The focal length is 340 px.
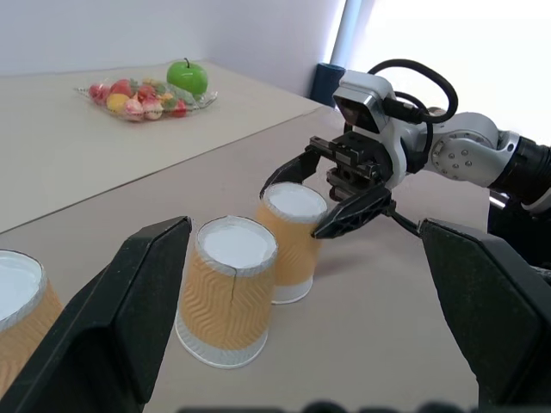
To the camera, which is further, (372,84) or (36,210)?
(36,210)

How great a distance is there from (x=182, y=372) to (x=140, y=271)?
7.34 inches

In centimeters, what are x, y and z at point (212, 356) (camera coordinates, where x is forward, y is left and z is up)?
(23.3, 4.4, -10.2)

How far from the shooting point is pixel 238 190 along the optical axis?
1.406 ft

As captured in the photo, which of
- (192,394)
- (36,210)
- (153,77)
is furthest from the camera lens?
(153,77)

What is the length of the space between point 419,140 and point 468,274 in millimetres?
281

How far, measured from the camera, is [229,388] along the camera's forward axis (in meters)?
0.220

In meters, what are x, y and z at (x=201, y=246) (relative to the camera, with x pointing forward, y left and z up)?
(0.209, 0.046, -0.023)

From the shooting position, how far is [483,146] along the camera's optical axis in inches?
12.38

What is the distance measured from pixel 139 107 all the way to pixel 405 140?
1.340 feet

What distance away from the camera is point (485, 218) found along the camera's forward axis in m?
0.492

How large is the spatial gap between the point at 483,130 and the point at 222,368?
307 millimetres

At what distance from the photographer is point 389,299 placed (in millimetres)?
313

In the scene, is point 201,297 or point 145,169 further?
point 145,169

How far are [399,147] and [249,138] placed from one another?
32.0cm

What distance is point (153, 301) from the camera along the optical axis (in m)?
0.073

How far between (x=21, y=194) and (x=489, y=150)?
0.462 metres

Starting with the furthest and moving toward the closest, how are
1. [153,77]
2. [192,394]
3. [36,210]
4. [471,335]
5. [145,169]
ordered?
[153,77] > [145,169] > [36,210] > [192,394] > [471,335]

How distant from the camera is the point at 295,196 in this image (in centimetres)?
27.0

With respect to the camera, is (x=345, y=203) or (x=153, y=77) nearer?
(x=345, y=203)

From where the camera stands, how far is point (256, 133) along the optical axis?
0.600 meters

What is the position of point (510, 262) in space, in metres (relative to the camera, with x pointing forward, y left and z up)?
(0.069, -0.047, -0.011)

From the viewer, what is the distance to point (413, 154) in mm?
327
